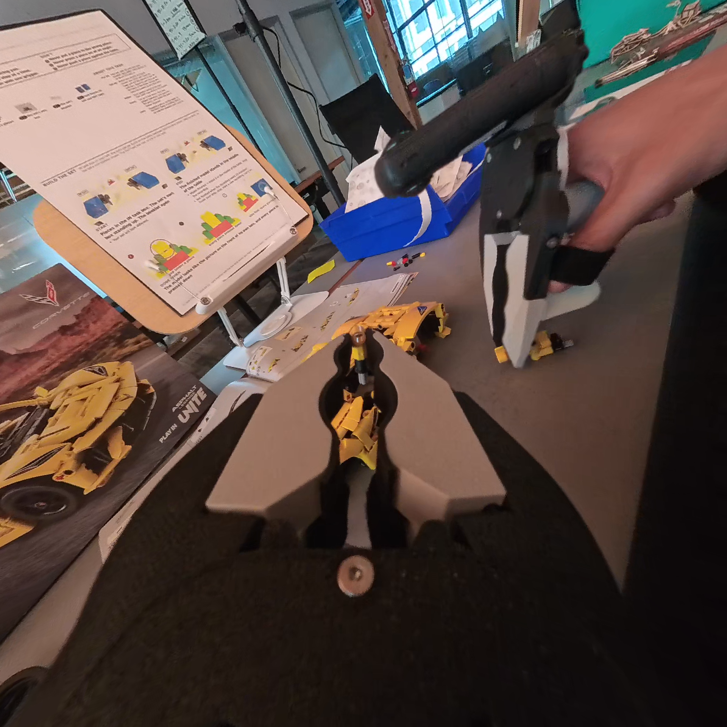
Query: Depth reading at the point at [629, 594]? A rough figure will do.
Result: Around 126mm
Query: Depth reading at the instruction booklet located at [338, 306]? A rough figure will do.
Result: Around 539mm
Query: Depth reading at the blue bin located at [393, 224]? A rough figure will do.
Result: Around 559mm
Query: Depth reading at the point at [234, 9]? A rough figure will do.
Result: Around 3479mm
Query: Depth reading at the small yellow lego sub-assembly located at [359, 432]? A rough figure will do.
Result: Around 234mm
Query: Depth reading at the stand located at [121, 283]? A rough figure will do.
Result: Around 413mm
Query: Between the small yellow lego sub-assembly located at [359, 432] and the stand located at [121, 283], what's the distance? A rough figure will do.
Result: Around 404mm
